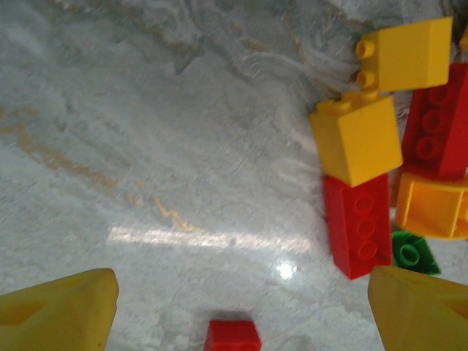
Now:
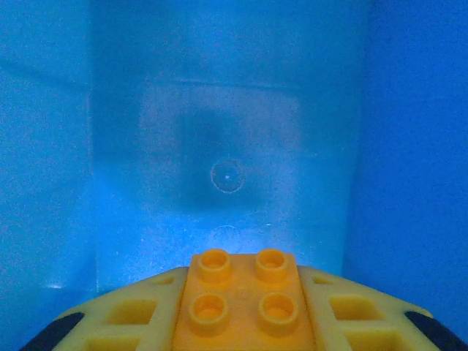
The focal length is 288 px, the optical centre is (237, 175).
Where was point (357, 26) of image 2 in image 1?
out of view
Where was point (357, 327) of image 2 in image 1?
on the gripper
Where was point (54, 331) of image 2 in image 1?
on the gripper
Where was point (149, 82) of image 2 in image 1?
out of view
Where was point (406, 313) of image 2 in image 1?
on the gripper
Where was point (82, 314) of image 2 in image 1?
on the gripper
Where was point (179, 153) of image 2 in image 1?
out of view
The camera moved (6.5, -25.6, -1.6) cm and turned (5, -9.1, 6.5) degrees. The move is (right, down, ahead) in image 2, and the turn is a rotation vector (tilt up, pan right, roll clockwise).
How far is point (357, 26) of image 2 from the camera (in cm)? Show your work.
In image 1: out of view, so can't triangulate
Depth ≈ 13.4 cm
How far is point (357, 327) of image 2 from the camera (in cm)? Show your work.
In image 1: it moves with the camera, so can't triangulate
Depth ≈ 5.7 cm
